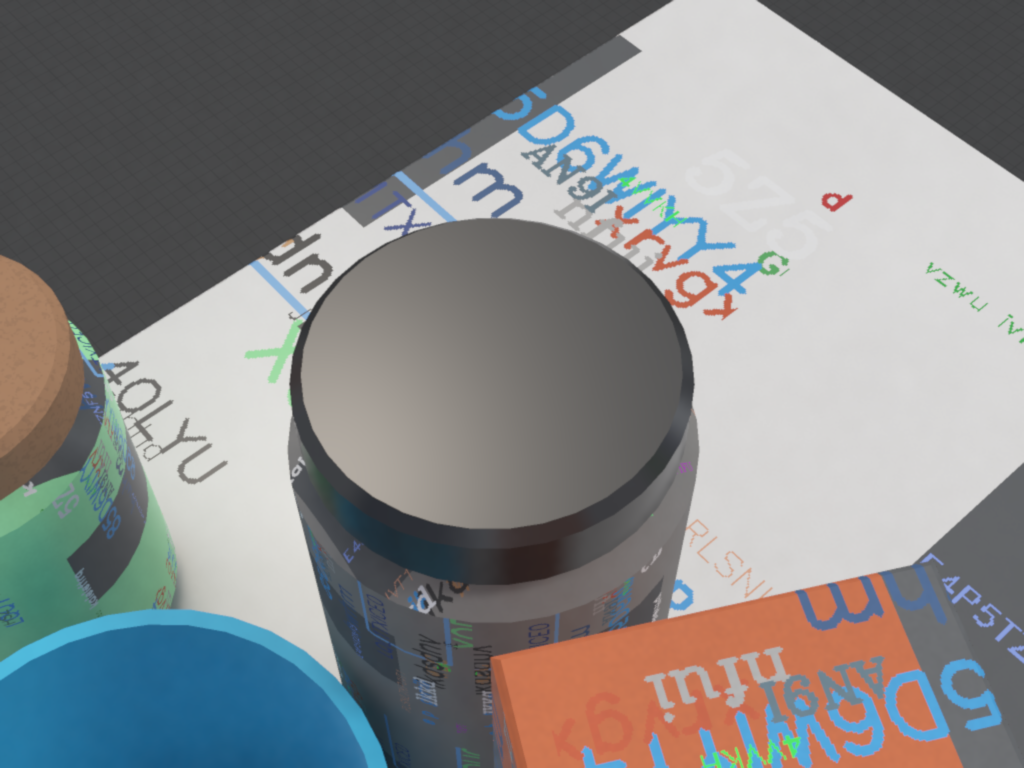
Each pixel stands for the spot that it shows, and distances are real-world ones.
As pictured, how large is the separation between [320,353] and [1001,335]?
0.247 meters

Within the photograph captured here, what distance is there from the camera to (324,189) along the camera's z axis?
1264mm

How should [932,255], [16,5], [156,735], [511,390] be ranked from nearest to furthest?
[511,390] < [156,735] < [932,255] < [16,5]

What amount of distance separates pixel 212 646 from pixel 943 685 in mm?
159

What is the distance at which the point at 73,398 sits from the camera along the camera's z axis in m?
0.273

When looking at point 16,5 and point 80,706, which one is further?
point 16,5

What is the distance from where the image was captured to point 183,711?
0.283 metres

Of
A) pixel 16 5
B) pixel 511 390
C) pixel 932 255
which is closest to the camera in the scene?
pixel 511 390

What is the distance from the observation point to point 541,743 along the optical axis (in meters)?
0.126

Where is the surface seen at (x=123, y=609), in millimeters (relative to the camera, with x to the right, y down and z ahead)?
(-87, 51, 316)

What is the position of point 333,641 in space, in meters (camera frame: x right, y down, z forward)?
(-0.033, 0.047, 0.257)

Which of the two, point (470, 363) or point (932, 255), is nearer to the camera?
point (470, 363)

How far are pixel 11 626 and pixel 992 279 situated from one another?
27.9 centimetres

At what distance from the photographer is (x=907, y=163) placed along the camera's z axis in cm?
43.2

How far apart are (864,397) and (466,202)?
130 millimetres

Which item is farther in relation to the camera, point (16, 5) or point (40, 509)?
point (16, 5)

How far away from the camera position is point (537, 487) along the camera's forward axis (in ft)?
0.650

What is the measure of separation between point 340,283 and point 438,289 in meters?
0.015

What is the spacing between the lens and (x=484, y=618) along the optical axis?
208mm

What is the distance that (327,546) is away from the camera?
0.705 feet

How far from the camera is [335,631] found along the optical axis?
0.247m

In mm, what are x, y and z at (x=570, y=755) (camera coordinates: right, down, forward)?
(5, 33, 125)

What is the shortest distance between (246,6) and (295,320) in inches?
42.80
